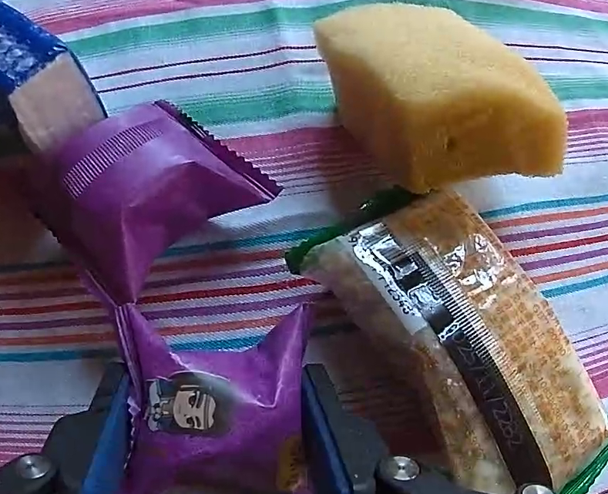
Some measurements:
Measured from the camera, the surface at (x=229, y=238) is 14 cm away.
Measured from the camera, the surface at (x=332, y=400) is 10 cm away.
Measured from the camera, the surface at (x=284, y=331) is 11 cm away.
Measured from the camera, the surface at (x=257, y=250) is 14 cm away.
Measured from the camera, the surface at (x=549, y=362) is 11 cm away.
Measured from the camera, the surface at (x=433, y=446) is 12 cm away.
